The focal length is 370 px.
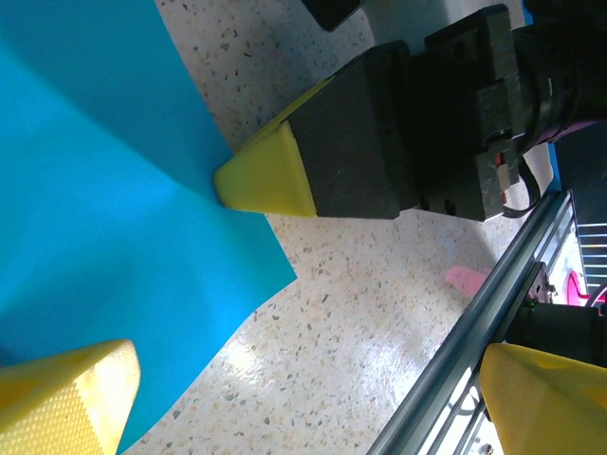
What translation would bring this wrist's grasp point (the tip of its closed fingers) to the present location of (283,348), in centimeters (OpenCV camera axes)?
(-1.1, 2.4, 8.2)

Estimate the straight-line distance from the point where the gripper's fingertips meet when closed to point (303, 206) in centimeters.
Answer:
5.6

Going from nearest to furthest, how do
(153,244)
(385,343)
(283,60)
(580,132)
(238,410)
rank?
(153,244), (238,410), (283,60), (385,343), (580,132)

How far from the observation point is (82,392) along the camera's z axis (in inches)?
2.88

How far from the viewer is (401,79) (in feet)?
0.448

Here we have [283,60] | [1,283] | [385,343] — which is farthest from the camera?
[385,343]

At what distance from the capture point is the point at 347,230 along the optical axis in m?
0.212

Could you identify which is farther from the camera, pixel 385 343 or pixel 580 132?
pixel 580 132

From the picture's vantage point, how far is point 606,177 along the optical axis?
54.9cm

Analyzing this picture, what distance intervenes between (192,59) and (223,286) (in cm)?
9.5

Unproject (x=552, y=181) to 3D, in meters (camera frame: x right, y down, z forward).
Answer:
(0.380, -0.069, 0.558)

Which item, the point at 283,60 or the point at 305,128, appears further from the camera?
the point at 283,60

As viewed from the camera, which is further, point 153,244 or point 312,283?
point 312,283

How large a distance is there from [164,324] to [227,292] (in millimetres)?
29

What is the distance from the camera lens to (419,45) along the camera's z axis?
0.478 feet

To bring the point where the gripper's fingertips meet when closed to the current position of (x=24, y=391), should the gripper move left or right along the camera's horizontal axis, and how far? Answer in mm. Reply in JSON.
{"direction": "left", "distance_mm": 55}

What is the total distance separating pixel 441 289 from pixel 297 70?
0.632ft

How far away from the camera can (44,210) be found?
4.49 inches

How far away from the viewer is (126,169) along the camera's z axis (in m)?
0.131

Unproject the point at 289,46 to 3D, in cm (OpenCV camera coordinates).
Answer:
(-0.7, -9.3, 18.9)

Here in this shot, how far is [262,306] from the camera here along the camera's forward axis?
0.553ft

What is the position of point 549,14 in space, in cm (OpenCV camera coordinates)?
(10.4, -9.0, 15.5)

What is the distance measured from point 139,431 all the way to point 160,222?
7.5 centimetres

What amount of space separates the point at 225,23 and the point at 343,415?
0.676 feet

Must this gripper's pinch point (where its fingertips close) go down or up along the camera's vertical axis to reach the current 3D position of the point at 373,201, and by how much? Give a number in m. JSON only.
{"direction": "up", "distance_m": 0.044}

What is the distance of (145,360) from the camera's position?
0.434ft
